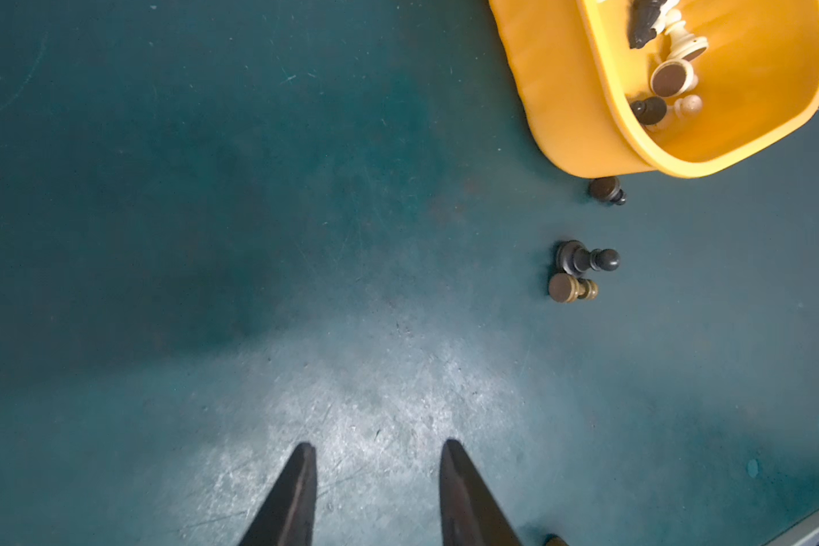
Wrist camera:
Tearing strips off a print of this image starting at its top, which of the white pawn at x=685, y=109 or the brown pawn at x=570, y=288 is torn away first?

the white pawn

Is the white pawn at x=685, y=109's pixel x-coordinate less than half the image width?

no

If I add a logo on one half, which half makes it overlap the white pawn at x=685, y=109, left or right?

right

